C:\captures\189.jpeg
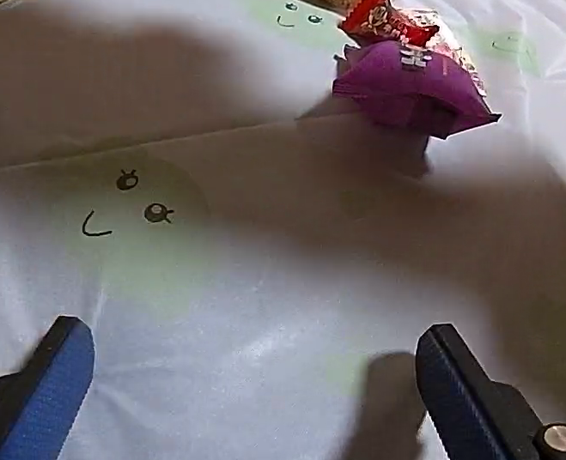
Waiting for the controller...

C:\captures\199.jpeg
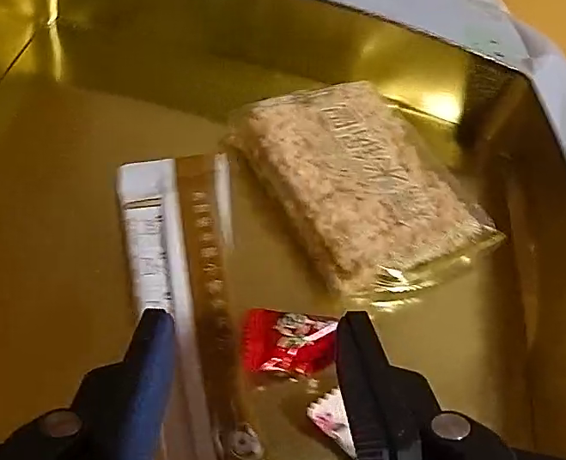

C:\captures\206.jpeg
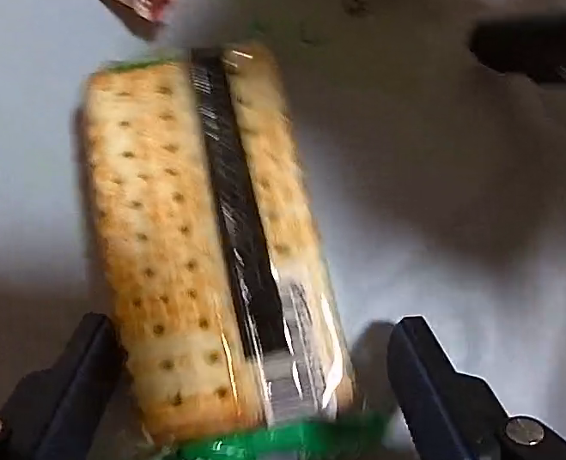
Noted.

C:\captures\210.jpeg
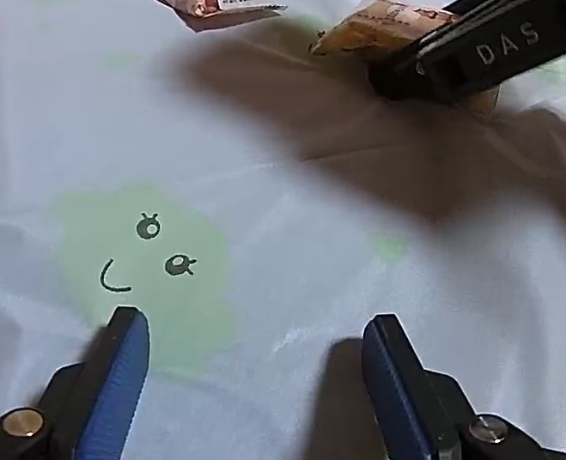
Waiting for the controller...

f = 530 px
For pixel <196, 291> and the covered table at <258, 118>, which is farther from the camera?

The covered table at <258, 118>.

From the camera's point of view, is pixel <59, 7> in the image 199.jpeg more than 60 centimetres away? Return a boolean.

False

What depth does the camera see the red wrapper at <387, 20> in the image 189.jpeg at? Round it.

23 centimetres.

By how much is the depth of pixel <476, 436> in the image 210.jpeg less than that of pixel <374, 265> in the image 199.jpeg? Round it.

12 centimetres.

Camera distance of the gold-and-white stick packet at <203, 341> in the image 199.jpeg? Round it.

17 centimetres.

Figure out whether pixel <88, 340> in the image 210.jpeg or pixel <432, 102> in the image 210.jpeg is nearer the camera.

Pixel <88, 340> in the image 210.jpeg.

